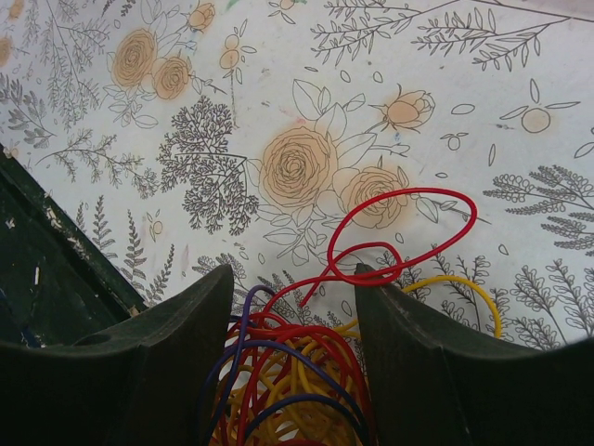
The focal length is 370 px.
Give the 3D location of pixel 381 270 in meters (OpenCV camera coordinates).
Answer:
(0.031, 0.016, 0.132)

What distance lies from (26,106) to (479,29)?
0.321 metres

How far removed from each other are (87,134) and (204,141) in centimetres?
10.5

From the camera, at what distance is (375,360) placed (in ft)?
0.364

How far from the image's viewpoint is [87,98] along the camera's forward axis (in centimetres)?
25.2

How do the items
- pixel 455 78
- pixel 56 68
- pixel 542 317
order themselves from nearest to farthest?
pixel 542 317 < pixel 455 78 < pixel 56 68

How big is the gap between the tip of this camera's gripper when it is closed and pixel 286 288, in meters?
0.018

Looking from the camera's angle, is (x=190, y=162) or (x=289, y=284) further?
(x=190, y=162)

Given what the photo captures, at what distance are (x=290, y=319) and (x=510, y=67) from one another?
136mm

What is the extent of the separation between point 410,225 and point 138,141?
0.559ft

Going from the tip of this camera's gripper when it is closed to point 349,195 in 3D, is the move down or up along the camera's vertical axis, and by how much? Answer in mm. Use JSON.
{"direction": "up", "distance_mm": 33}

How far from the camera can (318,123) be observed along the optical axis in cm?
17.1

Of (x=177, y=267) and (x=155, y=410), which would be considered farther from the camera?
(x=177, y=267)

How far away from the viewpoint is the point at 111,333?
7.9 cm

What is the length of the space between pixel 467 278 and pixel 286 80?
0.124 metres

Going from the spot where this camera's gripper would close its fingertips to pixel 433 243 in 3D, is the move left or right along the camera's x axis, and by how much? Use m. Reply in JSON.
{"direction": "right", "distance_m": 0.055}

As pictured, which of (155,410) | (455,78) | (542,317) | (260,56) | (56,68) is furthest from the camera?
(56,68)

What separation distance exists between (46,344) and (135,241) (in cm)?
10.7

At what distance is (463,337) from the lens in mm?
75

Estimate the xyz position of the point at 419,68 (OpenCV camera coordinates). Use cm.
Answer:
(5.1, -6.7, 15.3)

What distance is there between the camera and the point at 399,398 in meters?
0.085

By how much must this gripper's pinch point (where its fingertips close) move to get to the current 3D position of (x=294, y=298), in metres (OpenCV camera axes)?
(0.000, 0.013, 0.016)

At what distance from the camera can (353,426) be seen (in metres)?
0.124

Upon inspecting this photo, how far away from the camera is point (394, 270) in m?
0.135

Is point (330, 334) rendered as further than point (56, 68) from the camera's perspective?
No

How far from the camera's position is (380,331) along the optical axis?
10.3cm

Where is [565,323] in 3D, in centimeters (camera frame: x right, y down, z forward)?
(9.0, 3.2, 12.1)
